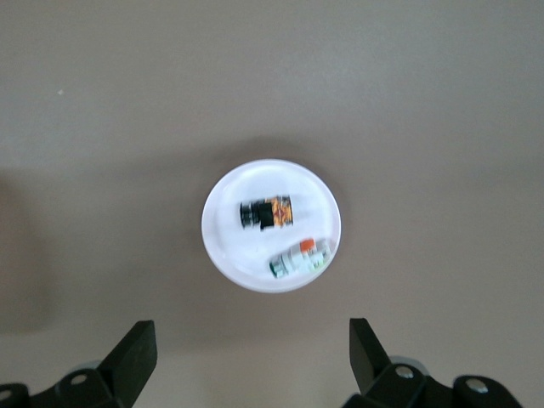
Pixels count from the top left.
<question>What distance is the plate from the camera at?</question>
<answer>464 millimeters</answer>
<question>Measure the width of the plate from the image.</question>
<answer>186 millimeters</answer>
